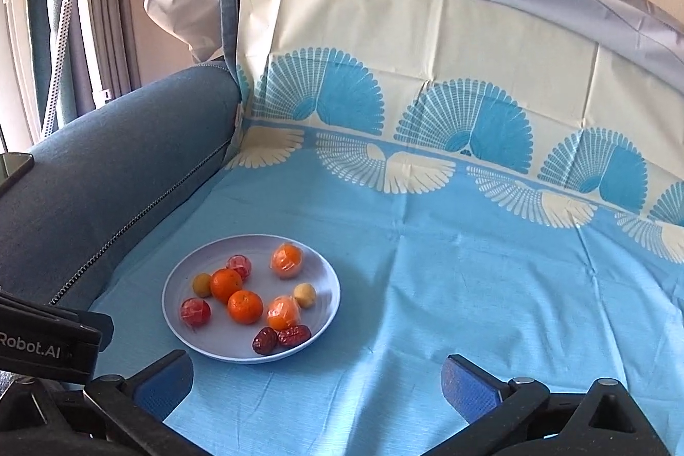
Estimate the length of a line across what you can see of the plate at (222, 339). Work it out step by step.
Physical span: about 19.7 cm
Edges: (162, 299), (339, 299)
Span in the image = 339 - 162 = 177 px
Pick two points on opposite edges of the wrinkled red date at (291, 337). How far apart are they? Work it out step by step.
Physical span: about 3.3 cm
Edges: (279, 342), (309, 330)
Span in the image = sqrt((309 - 279)^2 + (342 - 330)^2) = 32 px
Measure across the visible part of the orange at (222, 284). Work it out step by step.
Physical span: about 3.8 cm
Edges: (212, 295), (236, 272)
Span in the image = sqrt((236 - 212)^2 + (295 - 272)^2) = 33 px
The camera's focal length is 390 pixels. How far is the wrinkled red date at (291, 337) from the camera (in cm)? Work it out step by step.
Distance from the camera = focal length * physical span / span in the image = 390 * 3.3 / 32 = 40.2 cm
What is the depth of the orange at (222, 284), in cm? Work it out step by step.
Distance from the camera = focal length * physical span / span in the image = 390 * 3.8 / 33 = 44.9 cm
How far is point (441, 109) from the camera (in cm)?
66.1
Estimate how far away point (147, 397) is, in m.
0.10
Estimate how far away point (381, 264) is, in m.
0.50
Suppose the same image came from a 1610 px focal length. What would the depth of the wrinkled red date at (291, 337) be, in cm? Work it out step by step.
Distance from the camera = focal length * physical span / span in the image = 1610 * 3.3 / 32 = 166.0 cm
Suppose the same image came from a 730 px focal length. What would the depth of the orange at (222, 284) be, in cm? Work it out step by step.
Distance from the camera = focal length * physical span / span in the image = 730 * 3.8 / 33 = 84.1 cm
